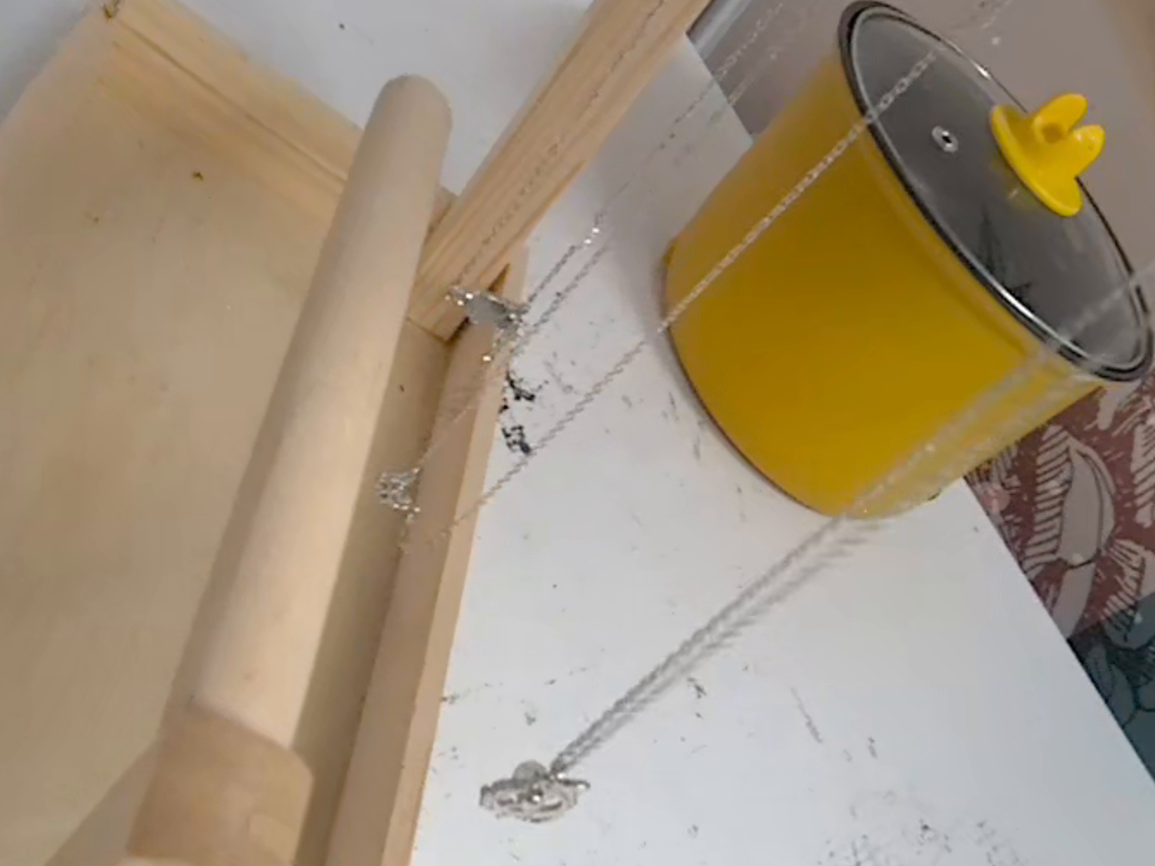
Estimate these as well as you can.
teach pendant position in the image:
Not in the image.
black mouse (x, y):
Not in view.
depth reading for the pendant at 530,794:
0.34m.
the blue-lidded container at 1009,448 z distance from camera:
No blue-lidded container in view.
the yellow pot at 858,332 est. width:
0.15m.
